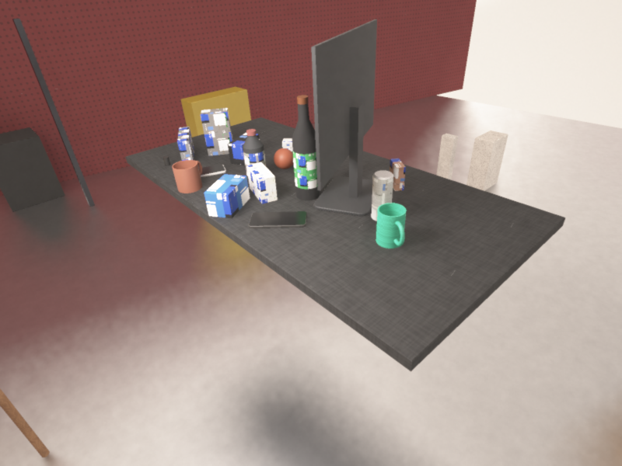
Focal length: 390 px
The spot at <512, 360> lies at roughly 1.777 meters from the camera.
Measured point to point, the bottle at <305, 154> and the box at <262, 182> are 0.155 meters apart.
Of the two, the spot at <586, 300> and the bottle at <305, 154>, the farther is the spot at <586, 300>.
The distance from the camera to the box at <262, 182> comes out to 1.159 meters.
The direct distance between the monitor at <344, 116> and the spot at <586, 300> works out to 1.851 meters.
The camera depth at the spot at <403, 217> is 0.931 meters.
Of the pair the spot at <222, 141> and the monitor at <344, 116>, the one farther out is the spot at <222, 141>.
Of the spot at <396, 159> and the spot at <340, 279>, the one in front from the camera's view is the spot at <340, 279>.
